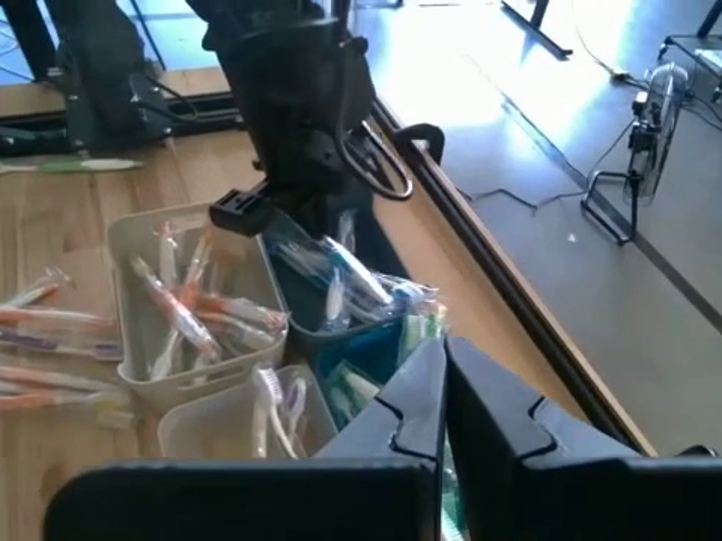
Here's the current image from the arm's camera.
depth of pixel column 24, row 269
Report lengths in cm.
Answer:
54.9 centimeters
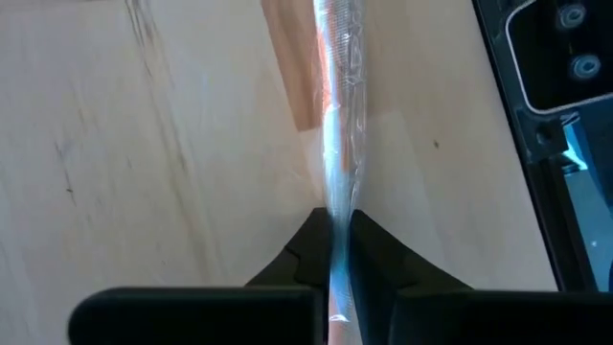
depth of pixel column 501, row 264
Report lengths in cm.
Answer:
10.3 centimeters
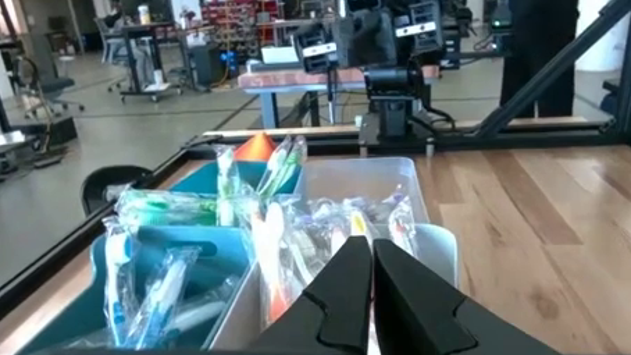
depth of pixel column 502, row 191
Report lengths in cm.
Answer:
55.3 centimeters
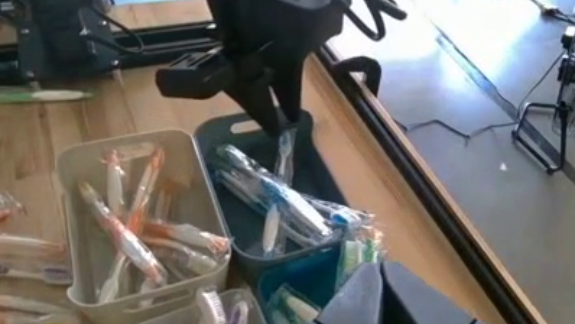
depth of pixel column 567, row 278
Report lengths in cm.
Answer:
147.5 centimeters
